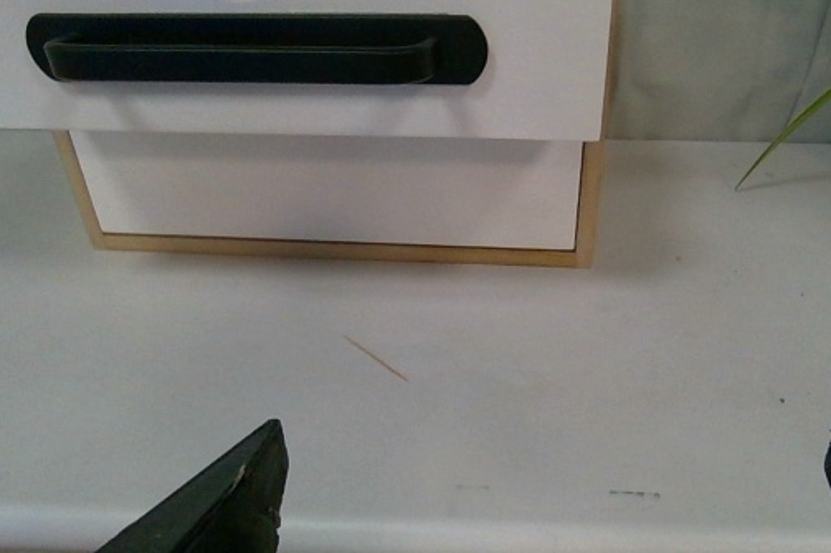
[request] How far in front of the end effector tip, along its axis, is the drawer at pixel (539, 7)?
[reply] 220mm.
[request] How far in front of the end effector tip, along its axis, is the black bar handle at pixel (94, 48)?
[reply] 217mm.
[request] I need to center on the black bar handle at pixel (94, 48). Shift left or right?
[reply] Left.
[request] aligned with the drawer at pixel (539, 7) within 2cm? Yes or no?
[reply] No.
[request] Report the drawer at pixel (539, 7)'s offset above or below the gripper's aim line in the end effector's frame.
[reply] Up 34mm.
